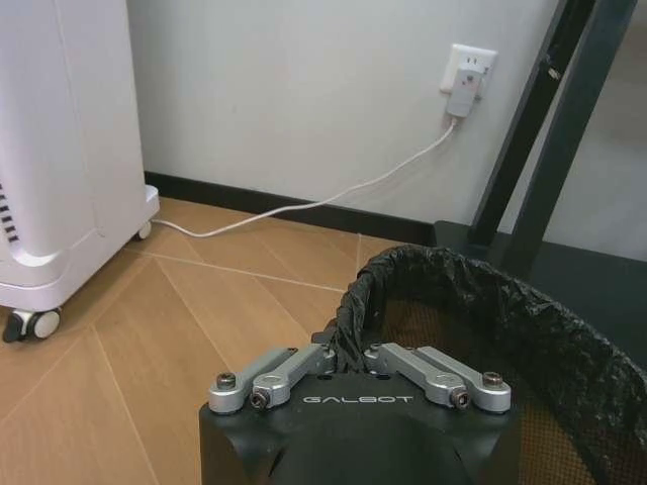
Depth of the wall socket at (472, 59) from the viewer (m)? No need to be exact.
0.73

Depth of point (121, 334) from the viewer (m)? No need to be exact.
0.60

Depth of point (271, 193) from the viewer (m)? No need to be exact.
0.94

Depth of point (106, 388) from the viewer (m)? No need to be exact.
0.53

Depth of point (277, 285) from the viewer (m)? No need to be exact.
0.76

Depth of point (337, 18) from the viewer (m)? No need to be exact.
0.74

